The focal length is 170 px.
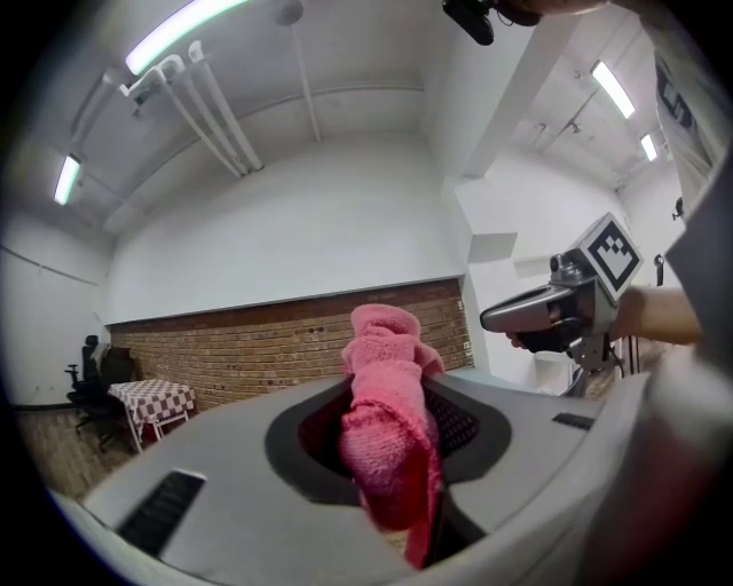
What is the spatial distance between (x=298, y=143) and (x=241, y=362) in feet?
6.827

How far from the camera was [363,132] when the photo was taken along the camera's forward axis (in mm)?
1387

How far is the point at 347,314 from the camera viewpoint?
3.873ft

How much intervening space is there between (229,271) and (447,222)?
1696 mm

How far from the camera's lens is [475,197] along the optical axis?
3.302 feet

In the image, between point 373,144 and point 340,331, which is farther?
point 373,144

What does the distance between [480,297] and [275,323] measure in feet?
4.723

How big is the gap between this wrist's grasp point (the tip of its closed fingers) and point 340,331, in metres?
1.098

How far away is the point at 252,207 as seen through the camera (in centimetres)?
119.7

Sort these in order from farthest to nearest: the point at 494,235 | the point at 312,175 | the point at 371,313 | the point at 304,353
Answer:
the point at 312,175 > the point at 304,353 > the point at 494,235 > the point at 371,313

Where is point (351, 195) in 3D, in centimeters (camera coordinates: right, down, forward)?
(-18.0, -72.1, 121.9)

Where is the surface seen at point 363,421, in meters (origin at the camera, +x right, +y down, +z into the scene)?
(-0.005, 0.064, 0.071)

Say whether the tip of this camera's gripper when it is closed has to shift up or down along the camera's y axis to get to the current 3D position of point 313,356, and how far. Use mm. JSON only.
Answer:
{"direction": "down", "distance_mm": 416}

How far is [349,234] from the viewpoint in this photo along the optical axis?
115.2 centimetres

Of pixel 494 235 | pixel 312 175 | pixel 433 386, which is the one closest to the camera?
pixel 433 386

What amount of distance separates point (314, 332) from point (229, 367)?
31.77 inches

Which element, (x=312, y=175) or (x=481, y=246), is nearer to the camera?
(x=481, y=246)

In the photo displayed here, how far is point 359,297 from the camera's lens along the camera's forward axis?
1206 mm

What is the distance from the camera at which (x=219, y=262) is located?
110.0 centimetres

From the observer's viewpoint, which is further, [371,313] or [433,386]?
[371,313]

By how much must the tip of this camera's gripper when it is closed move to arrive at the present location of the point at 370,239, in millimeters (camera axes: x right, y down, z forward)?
(-35, -390, 1036)

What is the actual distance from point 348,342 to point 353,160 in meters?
1.501

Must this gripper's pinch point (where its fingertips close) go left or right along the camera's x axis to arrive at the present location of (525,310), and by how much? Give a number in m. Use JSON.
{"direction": "right", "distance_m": 0.143}

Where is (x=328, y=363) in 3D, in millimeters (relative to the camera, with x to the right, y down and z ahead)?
(-318, 511, 1105)

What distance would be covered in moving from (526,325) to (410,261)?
3.320 feet

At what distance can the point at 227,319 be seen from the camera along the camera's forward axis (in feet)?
3.756

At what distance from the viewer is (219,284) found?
106.6cm
